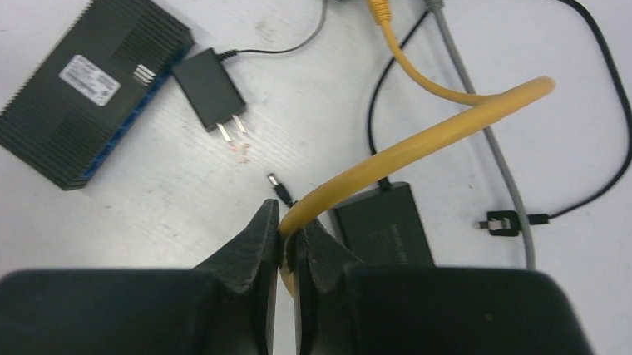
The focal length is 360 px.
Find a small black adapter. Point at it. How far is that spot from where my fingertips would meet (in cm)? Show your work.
Where the fingertips would meet: pixel (285, 206), depth: about 14.9 cm
Small black adapter: pixel (200, 75), depth: about 25.1 cm
Ahead = object depth - fingertip depth = 25.1 - 14.9 = 10.2 cm
Right of the fingertips: about -6.1 cm
Down from the fingertips: about -7.9 cm
Straight-line distance = sqrt(ahead^2 + right^2 + down^2) = sqrt(10.2^2 + (-6.1)^2 + (-7.9)^2) = 14.3 cm
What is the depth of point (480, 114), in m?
0.103
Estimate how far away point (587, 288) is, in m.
0.299
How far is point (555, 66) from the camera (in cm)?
30.2
